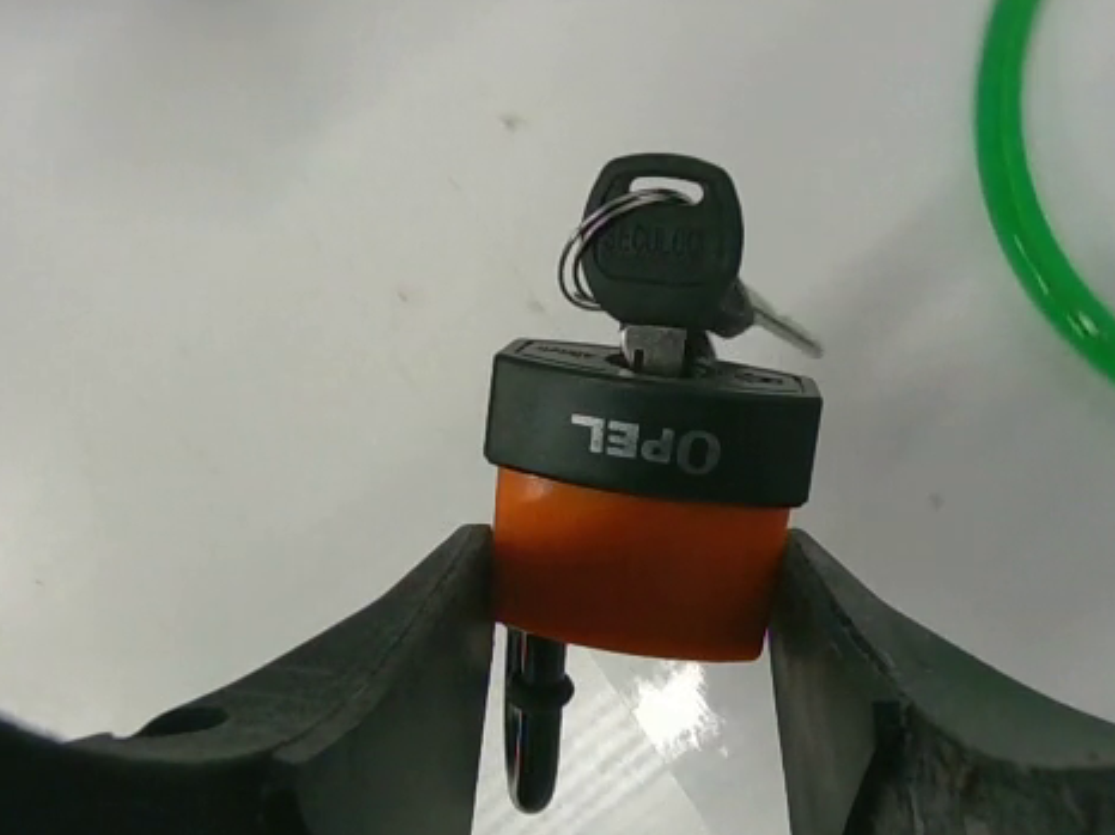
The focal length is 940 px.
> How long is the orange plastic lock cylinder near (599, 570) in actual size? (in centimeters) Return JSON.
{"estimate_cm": 4.0}
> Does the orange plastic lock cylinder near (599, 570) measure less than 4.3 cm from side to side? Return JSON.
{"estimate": true}
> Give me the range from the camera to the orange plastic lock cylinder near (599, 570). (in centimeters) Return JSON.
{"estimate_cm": 13.1}
